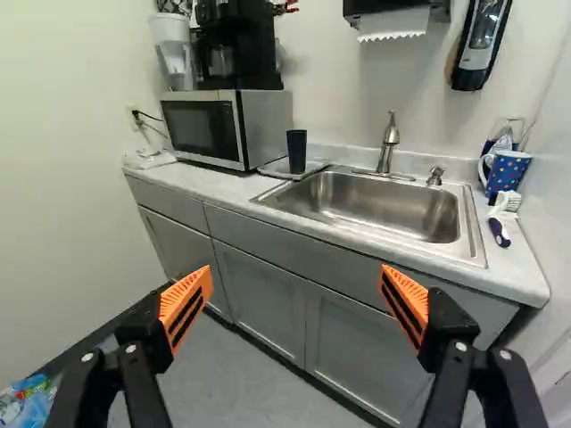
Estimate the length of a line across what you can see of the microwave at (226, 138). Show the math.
Real span ≈ 29.0 cm
Opposite edges: (226, 90), (226, 167)
Span in pixels = 167 − 90 = 77 px
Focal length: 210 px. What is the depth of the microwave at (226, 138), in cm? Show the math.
Depth = focal length × real span / span in pixels = 210 × 29.0 / 77 = 79.1 cm
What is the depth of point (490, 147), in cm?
72.0
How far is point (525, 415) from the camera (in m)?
0.075
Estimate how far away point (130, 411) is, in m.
0.080
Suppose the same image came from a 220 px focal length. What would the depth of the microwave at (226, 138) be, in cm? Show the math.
Depth = focal length × real span / span in pixels = 220 × 29.0 / 77 = 82.9 cm
